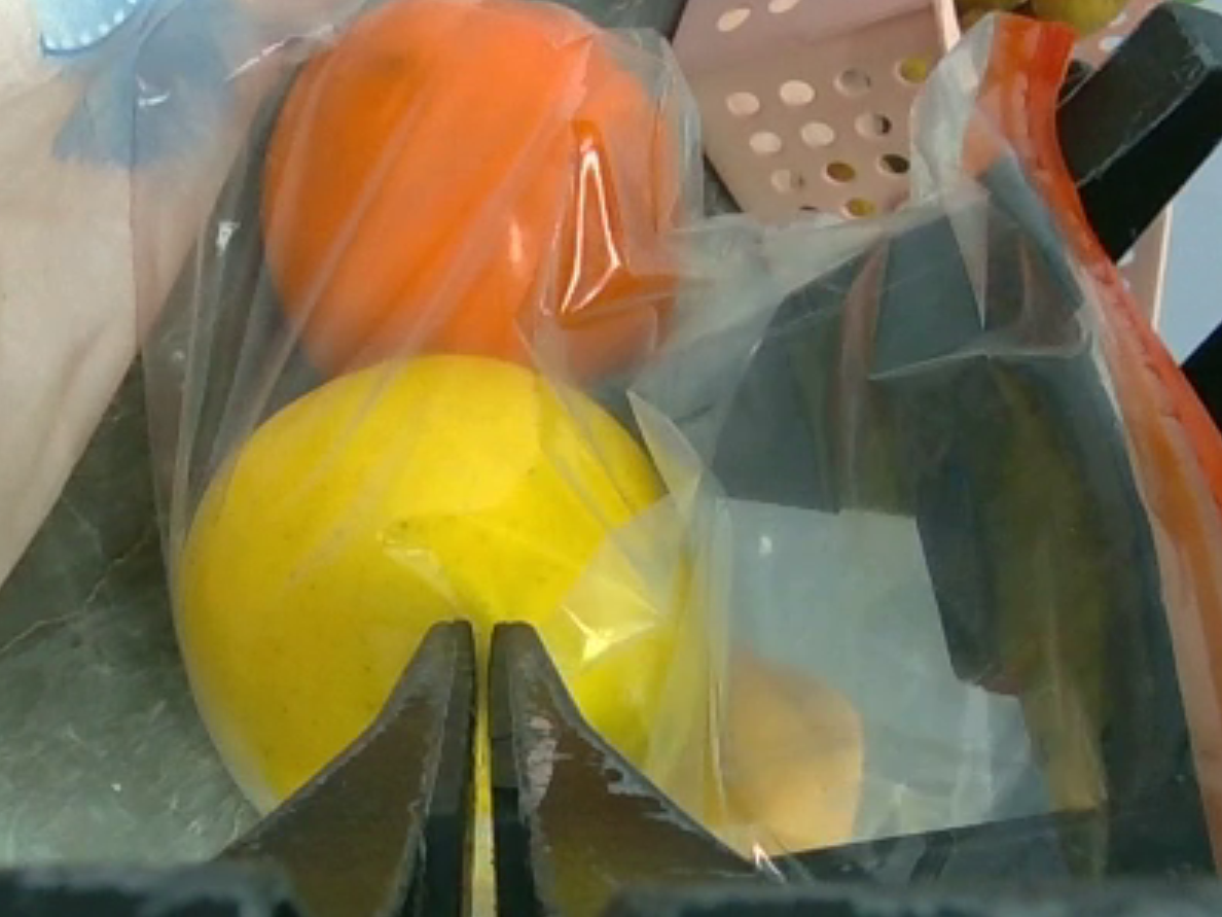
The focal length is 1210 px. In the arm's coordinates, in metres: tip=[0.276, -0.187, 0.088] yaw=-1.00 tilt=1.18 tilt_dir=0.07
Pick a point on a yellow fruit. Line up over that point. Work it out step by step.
Yellow fruit: at (430, 489)
Where the gripper would land: (125, 627)
Gap right in the picture: about 0.006 m
Gap up in the picture: about 0.020 m
Picture right, in the arm's axes = (cos(yaw), sin(yaw)) = (cos(-1.00), sin(-1.00)) = (0.540, -0.841)
Picture up, in the arm's axes = (-sin(yaw), cos(yaw)) = (0.841, 0.540)
Move = gap right * picture right + gap up * picture up = 0.006 * (0.540, -0.841) + 0.020 * (0.841, 0.540) = (0.020, 0.006) m
Goal = tip + move = (0.276, -0.187) + (0.020, 0.006) = (0.296, -0.181) m
Length of the move = sqrt(0.020^2 + 0.006^2) = 0.021 m
Already lined up (within 0.02 m)? 0.021 >= 0.02, so no
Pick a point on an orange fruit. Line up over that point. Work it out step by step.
Orange fruit: at (470, 168)
Where the gripper would land: (125, 627)
Gap right in the picture: about 0.033 m
Gap up in the picture: about 0.075 m
Picture right, in the arm's axes = (cos(yaw), sin(yaw)) = (cos(-1.00), sin(-1.00)) = (0.540, -0.841)
Picture up, in the arm's axes = (-sin(yaw), cos(yaw)) = (0.841, 0.540)
Move = gap right * picture right + gap up * picture up = 0.033 * (0.540, -0.841) + 0.075 * (0.841, 0.540) = (0.081, 0.013) m
Goal = tip + move = (0.276, -0.187) + (0.081, 0.013) = (0.357, -0.174) m
Length of the move = sqrt(0.081^2 + 0.013^2) = 0.082 m
Already lined up (within 0.02 m)? 0.082 >= 0.02, so no
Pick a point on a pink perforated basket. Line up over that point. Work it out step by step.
Pink perforated basket: at (822, 4)
Where the gripper would land: (125, 627)
Gap right in the picture: about 0.156 m
Gap up in the picture: about 0.147 m
Picture right, in the arm's axes = (cos(yaw), sin(yaw)) = (cos(-1.00), sin(-1.00)) = (0.540, -0.841)
Picture up, in the arm's axes = (-sin(yaw), cos(yaw)) = (0.841, 0.540)
Move = gap right * picture right + gap up * picture up = 0.156 * (0.540, -0.841) + 0.147 * (0.841, 0.540) = (0.208, -0.052) m
Goal = tip + move = (0.276, -0.187) + (0.208, -0.052) = (0.484, -0.239) m
Length of the move = sqrt(0.208^2 + (-0.052)^2) = 0.214 m
Already lined up (within 0.02 m)? 0.214 >= 0.02, so no
